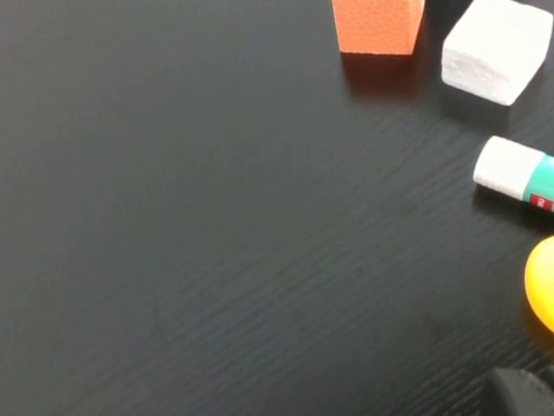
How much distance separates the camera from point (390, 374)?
269 mm

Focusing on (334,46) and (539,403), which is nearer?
(539,403)

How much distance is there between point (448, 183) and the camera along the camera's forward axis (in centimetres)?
31.4

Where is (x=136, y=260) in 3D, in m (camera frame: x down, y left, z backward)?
(0.024, 0.065, -0.327)

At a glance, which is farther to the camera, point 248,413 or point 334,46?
point 334,46

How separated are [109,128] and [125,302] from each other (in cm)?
11.1

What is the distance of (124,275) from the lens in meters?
0.324

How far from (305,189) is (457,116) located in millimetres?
78

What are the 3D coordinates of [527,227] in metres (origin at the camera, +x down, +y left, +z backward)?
(0.008, -0.102, -0.292)

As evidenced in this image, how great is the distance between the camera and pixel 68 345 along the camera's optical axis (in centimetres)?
30.9

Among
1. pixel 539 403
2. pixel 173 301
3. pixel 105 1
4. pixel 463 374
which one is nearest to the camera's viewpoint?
pixel 539 403

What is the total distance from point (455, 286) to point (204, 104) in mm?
166

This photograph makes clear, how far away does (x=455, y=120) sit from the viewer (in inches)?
13.12

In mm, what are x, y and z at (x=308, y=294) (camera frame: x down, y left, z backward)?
(36, -13, -297)

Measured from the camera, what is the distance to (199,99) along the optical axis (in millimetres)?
380

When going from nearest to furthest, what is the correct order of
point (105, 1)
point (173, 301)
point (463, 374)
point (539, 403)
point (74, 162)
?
point (539, 403) → point (463, 374) → point (173, 301) → point (74, 162) → point (105, 1)

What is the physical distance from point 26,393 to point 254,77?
192mm

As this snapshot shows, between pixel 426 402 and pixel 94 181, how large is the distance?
0.199 m

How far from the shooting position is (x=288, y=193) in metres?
0.330

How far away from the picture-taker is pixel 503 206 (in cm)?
30.1

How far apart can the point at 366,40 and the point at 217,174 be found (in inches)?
3.95

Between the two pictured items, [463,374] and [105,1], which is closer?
[463,374]

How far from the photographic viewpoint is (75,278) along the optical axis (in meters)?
0.329
